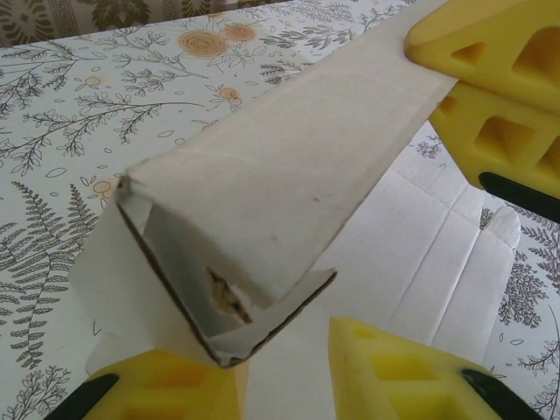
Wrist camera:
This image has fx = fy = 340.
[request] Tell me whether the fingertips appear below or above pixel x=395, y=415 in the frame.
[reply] above
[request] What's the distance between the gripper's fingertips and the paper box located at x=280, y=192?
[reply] 61 millimetres
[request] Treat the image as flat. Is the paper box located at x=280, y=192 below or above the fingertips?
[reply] above
